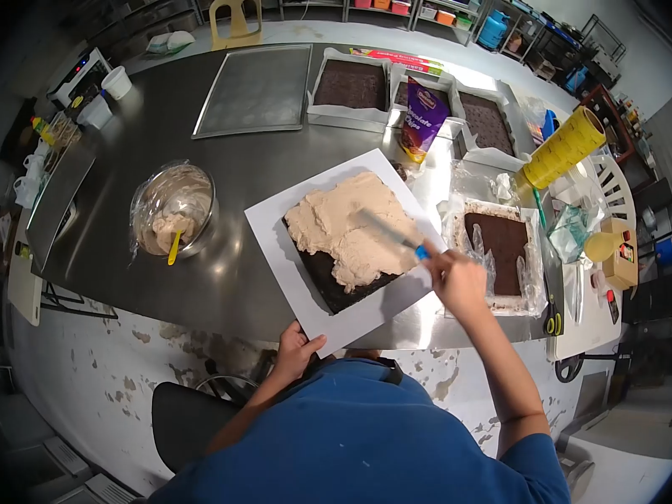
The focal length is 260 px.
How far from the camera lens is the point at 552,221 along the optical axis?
0.582m

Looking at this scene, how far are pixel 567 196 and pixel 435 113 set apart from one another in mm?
716

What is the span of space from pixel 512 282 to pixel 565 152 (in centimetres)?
38.6

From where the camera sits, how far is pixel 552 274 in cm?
57.6

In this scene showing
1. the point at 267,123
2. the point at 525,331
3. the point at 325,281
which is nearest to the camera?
the point at 325,281

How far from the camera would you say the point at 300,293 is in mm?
425

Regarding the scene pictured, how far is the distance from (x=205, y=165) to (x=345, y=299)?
0.583 metres

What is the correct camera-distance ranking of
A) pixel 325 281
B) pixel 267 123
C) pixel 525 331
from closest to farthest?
pixel 325 281
pixel 525 331
pixel 267 123

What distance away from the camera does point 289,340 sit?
0.391 metres

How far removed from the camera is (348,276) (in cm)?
39.8

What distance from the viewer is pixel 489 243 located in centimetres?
54.1

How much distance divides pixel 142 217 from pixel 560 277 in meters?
1.130

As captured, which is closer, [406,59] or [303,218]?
[303,218]

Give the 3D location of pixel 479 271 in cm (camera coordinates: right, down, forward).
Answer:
(19.9, 2.8, 32.0)

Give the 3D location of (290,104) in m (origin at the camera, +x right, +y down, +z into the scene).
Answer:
(-0.134, -0.427, 0.653)

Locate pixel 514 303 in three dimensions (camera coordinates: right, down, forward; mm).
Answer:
(449, 129, 527)

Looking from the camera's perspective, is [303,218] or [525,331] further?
[525,331]

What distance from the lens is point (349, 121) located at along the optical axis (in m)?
0.612

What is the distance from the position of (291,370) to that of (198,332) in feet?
3.597

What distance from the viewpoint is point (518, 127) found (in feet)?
2.258

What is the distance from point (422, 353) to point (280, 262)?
1.097 metres

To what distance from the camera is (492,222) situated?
0.557m

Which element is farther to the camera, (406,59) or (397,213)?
(406,59)
